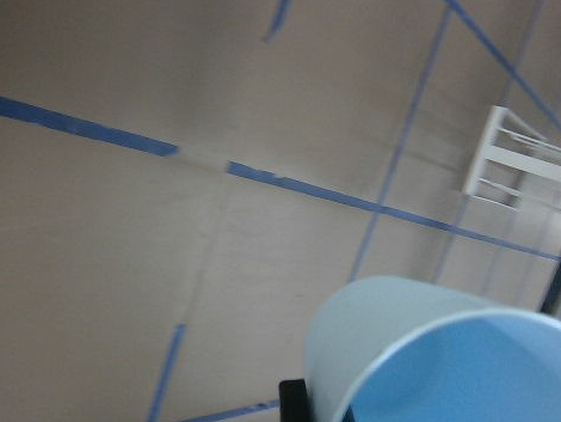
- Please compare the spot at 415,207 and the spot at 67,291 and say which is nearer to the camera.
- Looks like the spot at 67,291.
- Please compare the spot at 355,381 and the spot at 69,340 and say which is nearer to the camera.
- Looks like the spot at 355,381.
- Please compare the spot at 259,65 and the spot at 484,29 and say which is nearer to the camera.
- Looks like the spot at 259,65.
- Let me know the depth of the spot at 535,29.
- It's roughly 31.0 inches from the lens.
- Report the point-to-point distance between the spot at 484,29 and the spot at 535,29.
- Approximately 6.5 inches.
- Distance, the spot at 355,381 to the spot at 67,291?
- The distance is about 11.3 inches.
